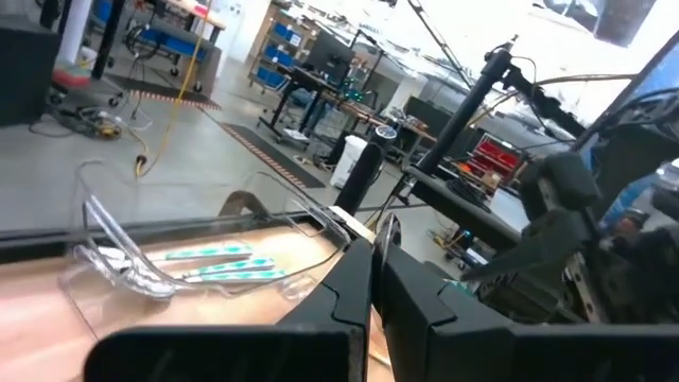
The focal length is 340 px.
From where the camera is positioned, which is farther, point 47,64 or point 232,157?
point 232,157

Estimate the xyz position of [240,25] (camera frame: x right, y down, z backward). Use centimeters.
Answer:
(-149.8, -246.3, -500.1)

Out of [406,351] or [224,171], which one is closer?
[406,351]

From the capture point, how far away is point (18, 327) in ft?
0.820

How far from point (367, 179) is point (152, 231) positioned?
62.54 inches

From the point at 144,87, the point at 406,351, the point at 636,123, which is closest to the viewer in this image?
the point at 406,351

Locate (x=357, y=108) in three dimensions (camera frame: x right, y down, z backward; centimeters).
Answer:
(19.5, -115.4, -464.8)

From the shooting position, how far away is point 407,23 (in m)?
4.934

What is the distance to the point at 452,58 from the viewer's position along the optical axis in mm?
4627

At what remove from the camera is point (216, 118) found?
4.174 metres

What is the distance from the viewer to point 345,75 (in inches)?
176.52

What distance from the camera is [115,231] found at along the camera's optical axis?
0.762 ft

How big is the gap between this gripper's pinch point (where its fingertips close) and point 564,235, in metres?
0.178

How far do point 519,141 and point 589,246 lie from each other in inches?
184.78

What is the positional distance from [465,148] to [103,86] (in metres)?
4.197

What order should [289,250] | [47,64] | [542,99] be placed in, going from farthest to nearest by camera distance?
[47,64] → [542,99] → [289,250]

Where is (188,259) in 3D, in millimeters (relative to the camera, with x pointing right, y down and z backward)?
(-177, 75, -392)

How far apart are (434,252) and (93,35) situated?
13.285 feet

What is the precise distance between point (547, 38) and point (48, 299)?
4.850 metres

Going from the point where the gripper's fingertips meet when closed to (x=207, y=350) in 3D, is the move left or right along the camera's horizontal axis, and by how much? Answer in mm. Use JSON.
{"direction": "left", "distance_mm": 24}

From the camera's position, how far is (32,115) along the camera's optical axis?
208.8 cm

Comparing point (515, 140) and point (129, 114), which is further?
point (515, 140)

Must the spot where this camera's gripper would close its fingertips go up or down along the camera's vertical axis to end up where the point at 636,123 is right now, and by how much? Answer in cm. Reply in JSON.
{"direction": "up", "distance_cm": 10.2}

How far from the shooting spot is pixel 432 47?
487.9 cm

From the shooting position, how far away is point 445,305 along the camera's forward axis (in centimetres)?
6.5

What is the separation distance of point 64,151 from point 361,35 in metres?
4.223

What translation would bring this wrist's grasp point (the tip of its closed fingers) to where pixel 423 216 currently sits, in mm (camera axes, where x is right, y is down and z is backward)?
(1104, 294, -4610)
